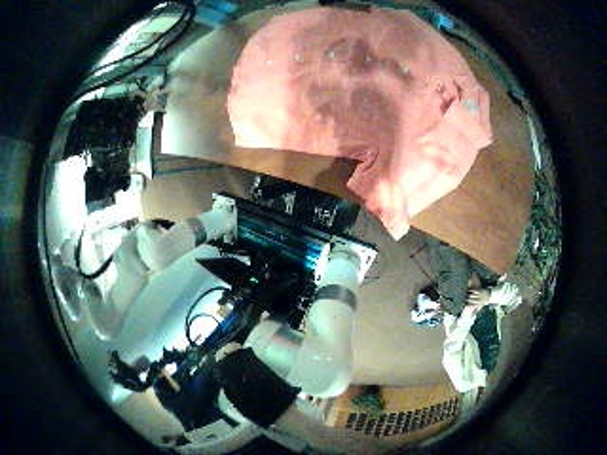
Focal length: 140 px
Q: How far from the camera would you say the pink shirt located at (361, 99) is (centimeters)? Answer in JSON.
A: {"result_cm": 19.9}
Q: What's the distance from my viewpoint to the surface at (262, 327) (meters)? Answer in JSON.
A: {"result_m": 0.187}
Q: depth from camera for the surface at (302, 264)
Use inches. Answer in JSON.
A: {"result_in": 18.2}
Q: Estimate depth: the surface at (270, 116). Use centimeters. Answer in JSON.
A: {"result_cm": 27.4}
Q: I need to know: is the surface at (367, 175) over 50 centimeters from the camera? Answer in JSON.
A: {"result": false}
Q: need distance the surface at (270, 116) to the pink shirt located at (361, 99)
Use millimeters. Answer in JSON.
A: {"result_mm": 197}
